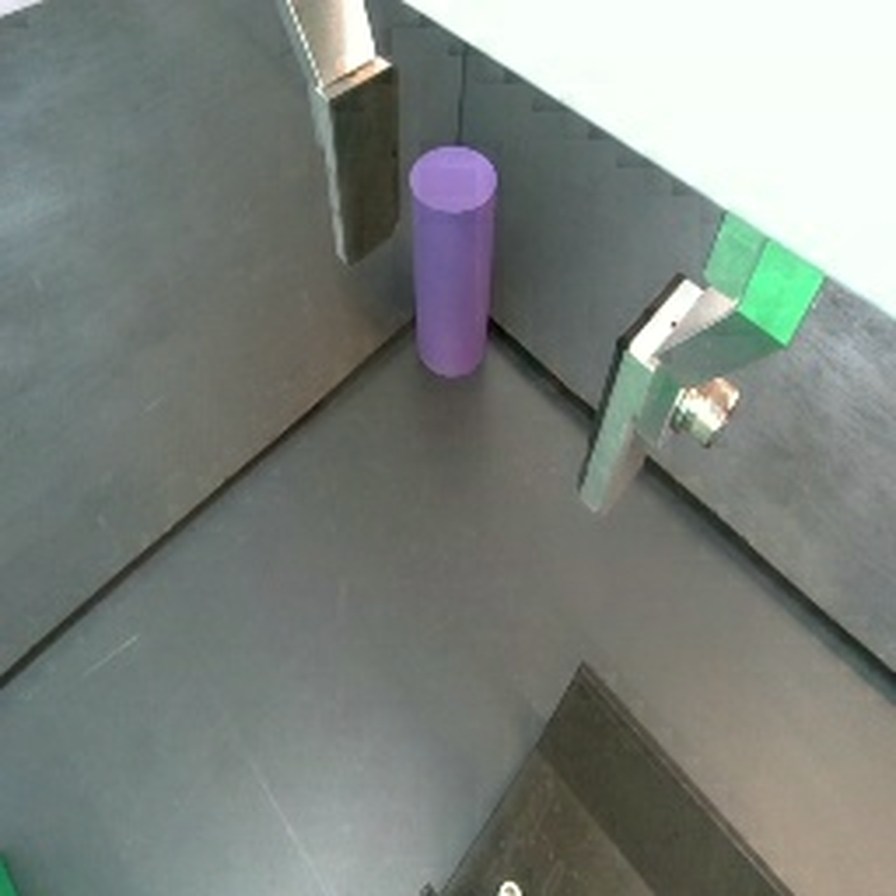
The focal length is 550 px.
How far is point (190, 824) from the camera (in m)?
0.254
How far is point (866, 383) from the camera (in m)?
0.282
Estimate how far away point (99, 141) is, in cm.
29.1
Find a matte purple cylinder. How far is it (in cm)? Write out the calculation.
Location: (456, 257)
Edges: (414, 262), (491, 262)
Size in the image = 491 − 414 = 77 px
Physical size ≈ 4.6 cm
Distance = focal length × physical size ÷ size in the image = 550 × 4.6 ÷ 77 = 32.9 cm
